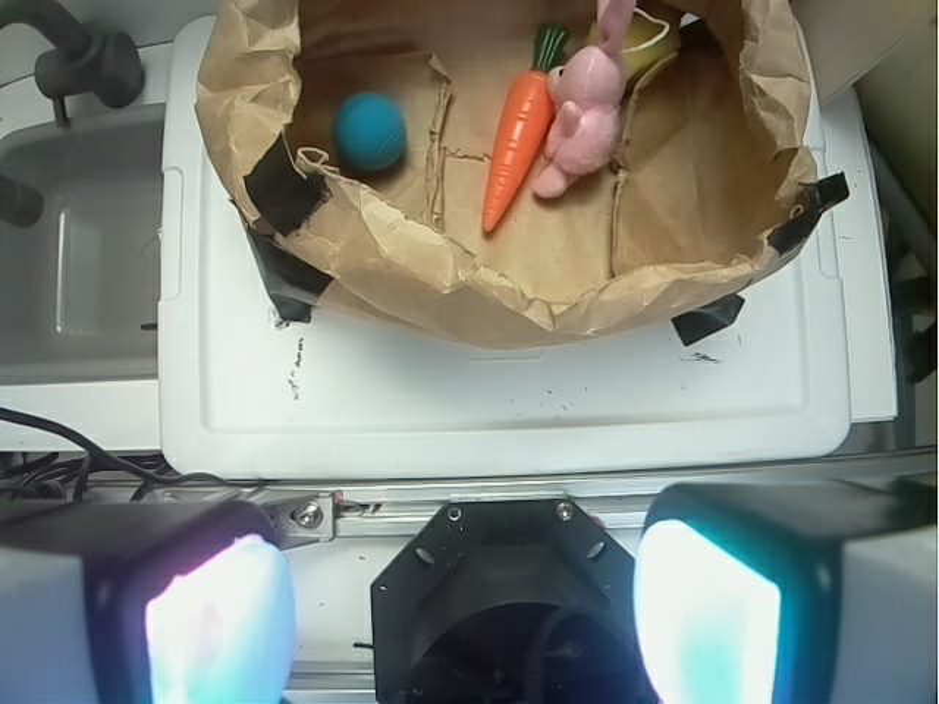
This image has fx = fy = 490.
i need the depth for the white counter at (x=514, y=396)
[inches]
11.0 in.
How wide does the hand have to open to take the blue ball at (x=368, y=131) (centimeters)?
3.9 cm.
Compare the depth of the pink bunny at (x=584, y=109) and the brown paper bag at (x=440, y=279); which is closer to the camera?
The brown paper bag.
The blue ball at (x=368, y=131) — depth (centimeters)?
25.5 cm.
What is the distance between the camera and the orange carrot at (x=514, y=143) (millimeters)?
270 mm.
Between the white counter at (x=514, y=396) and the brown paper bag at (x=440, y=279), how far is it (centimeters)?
13.2 cm.
